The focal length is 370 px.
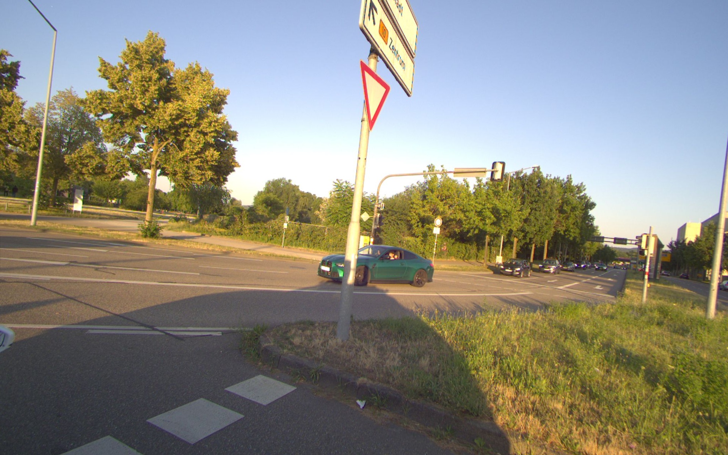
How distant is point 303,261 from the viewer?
19.8m

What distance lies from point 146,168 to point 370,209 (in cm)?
1737

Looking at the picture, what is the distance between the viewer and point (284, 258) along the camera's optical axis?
19.6 m

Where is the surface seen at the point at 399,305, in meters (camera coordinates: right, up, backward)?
(0.83, -1.61, -9.21)

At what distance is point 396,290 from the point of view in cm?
1259

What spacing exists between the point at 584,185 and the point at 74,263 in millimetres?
60752

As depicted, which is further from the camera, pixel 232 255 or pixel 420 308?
pixel 232 255

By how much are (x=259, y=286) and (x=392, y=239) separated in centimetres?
2383

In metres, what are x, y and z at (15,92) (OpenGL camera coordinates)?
(-18.28, 7.28, -19.51)

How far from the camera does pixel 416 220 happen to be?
33.2m

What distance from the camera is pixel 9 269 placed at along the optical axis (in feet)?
25.5

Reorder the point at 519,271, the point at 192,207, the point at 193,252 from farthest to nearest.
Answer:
the point at 192,207 → the point at 519,271 → the point at 193,252

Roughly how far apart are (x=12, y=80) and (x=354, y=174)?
2674 centimetres

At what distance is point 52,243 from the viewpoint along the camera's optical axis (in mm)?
13766

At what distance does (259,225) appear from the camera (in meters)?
31.6

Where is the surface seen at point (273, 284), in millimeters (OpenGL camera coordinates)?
(-2592, -1262, -10468)

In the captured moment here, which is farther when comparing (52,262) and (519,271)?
(519,271)

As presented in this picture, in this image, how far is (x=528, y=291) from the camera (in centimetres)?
1802

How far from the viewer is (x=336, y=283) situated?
40.7 feet

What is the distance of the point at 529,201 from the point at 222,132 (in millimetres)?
31687

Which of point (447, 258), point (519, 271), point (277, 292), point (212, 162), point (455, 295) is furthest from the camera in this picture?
point (447, 258)

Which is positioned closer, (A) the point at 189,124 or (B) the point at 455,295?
(B) the point at 455,295

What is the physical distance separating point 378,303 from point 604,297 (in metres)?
15.5
